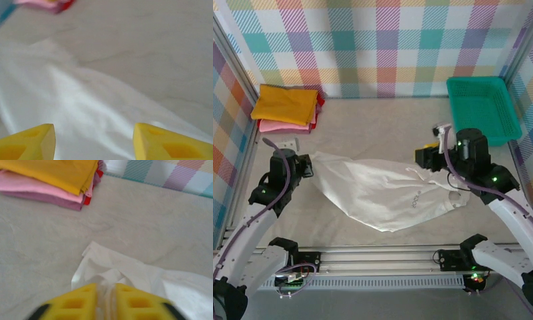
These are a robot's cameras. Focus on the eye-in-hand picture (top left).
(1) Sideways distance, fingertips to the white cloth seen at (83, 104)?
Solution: left by 1.9 cm
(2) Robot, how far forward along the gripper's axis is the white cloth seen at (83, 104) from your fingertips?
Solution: 27.0 cm
